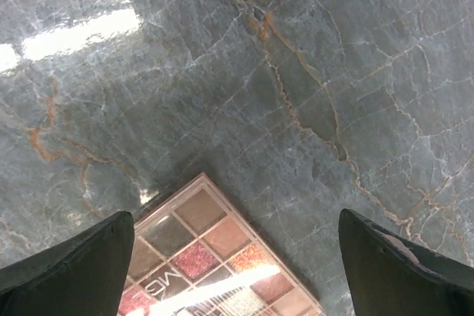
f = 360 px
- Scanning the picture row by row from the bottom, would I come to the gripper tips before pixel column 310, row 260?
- No.
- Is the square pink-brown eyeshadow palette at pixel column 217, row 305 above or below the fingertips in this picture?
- Below.
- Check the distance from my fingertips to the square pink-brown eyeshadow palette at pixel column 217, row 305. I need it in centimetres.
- 5.9 cm.
